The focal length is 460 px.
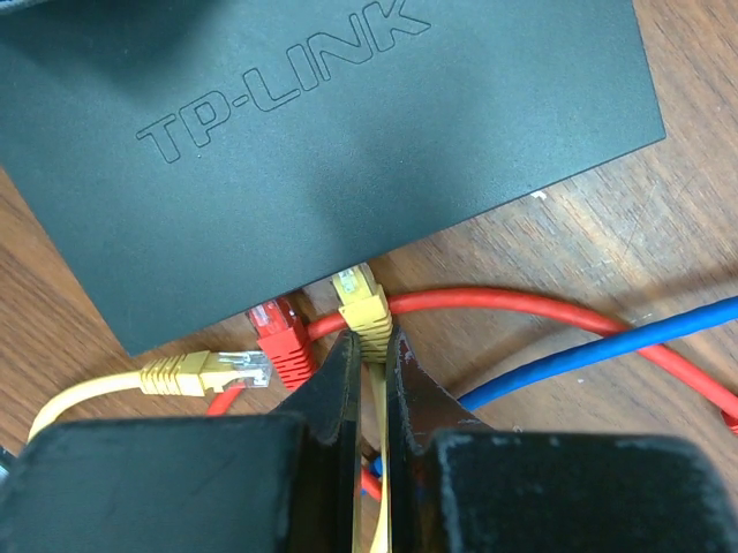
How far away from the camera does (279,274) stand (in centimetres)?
12.1

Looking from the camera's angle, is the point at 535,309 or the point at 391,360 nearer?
the point at 391,360

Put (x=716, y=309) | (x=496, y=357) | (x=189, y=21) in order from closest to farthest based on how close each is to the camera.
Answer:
(x=189, y=21), (x=716, y=309), (x=496, y=357)

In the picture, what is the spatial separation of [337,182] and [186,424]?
0.278ft

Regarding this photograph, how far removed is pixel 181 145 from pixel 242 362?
75 millimetres

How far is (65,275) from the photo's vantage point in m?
0.16

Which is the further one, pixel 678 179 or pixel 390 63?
pixel 678 179

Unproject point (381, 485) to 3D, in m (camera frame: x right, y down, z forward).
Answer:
(0.001, 0.076, 0.170)

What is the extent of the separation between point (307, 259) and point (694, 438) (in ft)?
0.48

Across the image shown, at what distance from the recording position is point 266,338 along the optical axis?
5.50 inches

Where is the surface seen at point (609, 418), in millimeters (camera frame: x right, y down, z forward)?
(80, 47, 156)

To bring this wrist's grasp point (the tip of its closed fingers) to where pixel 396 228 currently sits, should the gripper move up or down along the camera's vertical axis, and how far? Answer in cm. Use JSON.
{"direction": "up", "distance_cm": 3.2}

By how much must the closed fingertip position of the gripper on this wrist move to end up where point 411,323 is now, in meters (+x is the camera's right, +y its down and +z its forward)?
(0.012, -0.005, 0.002)

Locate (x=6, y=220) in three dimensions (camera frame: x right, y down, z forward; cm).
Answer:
(-12.9, -2.2, 15.5)

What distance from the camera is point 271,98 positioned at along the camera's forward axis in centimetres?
10.6

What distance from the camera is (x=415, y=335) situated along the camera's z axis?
153mm

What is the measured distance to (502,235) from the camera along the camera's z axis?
13.9 centimetres

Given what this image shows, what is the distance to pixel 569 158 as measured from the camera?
0.345ft

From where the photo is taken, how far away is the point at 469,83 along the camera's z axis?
0.10m

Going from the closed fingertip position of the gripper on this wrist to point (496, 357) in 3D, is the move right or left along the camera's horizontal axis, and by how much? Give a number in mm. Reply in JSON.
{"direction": "right", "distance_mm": 41}

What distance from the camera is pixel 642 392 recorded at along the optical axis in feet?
0.50

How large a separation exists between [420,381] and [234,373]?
7.8cm

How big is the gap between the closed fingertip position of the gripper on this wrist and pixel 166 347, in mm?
78

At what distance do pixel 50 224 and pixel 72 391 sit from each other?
0.08 m

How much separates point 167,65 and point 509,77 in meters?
0.08

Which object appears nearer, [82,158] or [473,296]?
[82,158]

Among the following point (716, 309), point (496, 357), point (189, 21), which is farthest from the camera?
point (496, 357)
